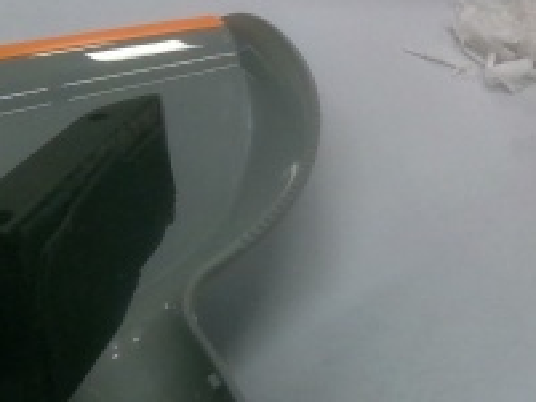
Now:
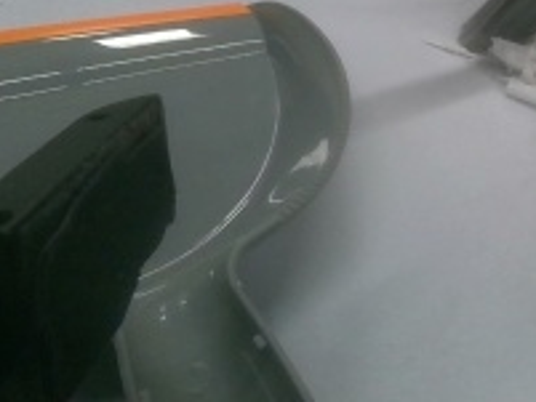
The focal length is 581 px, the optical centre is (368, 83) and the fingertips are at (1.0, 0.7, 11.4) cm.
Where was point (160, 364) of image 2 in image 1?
out of view
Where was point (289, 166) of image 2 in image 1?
[260, 183]
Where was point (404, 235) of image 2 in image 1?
[378, 251]
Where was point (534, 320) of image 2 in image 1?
[517, 337]
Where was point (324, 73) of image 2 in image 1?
[295, 84]
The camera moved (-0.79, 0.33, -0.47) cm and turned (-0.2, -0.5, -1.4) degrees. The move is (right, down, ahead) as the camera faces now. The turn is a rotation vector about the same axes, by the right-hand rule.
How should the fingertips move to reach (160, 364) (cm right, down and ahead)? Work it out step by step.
Match in image 1: out of view, so can't triangulate
Estimated depth ≈ 13.1 cm
Right of the camera = (x - centre x) · depth / focal length = (160 - 368) · 13.1 / 581 = -4.7 cm
Down from the camera = (y - centre y) · depth / focal length = (364 - 83) · 13.1 / 581 = 6.3 cm
Offset = (right, down, depth) - fingertips = (-4.7, 6.3, 13.1) - (1.0, 0.7, 11.4) = (-5.7, 5.6, 1.7) cm
Between the fingers? no
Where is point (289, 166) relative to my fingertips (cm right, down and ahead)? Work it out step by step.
Match in image 1: (260, 183)
Lens distortion: small
With the camera's turn undone = (260, 183) rotated by (0.2, 0.5, 1.4) degrees = (263, 178)
Shift in x = 263 - 289 = -26 px
Pixels from centre = 263 - 368 = -105 px
Depth = (focal length · move right - pixels from centre · move ahead) / shift = (581 · (-0.79) - (-105) · (-0.47)) / (-26) = (-458.99 - 49.35) / (-26) = -508.34 / (-26) = 19.6 cm
Right of the camera = (x - centre x) · depth / focal length = (289 - 368) · 19.6 / 581 = -2.7 cm
Down from the camera = (y - centre y) · depth / focal length = (166 - 83) · 19.6 / 581 = 2.8 cm
Offset = (right, down, depth) - fingertips = (-2.7, 2.8, 19.6) - (1.0, 0.7, 11.4) = (-3.7, 2.1, 8.2) cm
Between the fingers? no
